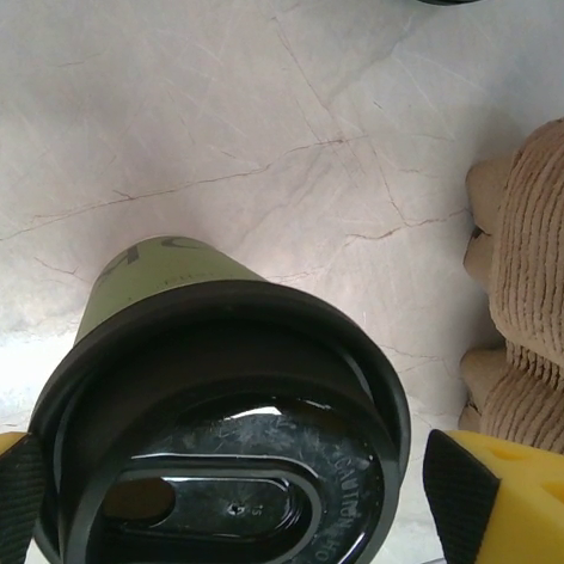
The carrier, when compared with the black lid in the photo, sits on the right.
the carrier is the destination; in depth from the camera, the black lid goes farther
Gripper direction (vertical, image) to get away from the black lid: down.
